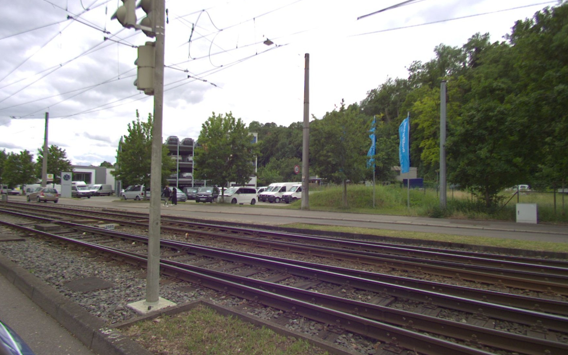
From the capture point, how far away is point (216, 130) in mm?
28298

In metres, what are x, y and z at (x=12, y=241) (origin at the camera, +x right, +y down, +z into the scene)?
(-7.13, 1.62, 8.23)

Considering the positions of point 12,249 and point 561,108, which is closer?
point 12,249

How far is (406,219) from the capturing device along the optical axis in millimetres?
17910

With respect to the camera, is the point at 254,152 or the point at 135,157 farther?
the point at 135,157

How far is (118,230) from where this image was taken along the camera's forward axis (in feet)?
37.3

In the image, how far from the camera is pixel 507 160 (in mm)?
17390

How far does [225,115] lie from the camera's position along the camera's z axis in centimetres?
3050

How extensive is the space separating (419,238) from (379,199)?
16.8 metres

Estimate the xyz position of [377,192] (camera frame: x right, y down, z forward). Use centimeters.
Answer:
(742, 117, 2633)

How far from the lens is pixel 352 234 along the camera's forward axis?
987 centimetres

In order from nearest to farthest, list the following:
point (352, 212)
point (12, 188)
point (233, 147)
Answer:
point (352, 212) → point (233, 147) → point (12, 188)

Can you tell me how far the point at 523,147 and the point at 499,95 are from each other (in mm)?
3339

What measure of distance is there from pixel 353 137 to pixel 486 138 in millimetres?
7585

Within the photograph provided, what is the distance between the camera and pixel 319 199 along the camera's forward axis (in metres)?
28.1

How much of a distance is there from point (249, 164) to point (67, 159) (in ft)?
127

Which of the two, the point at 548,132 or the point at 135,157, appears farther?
the point at 135,157

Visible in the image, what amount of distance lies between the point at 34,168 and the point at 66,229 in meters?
57.2

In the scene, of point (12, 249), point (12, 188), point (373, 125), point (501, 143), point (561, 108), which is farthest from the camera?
point (12, 188)

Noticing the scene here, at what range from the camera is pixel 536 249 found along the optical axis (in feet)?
25.5

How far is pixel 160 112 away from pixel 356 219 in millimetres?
15734

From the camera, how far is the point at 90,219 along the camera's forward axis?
14.6m

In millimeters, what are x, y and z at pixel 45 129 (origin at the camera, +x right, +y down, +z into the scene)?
(-31395, -6155, 41487)
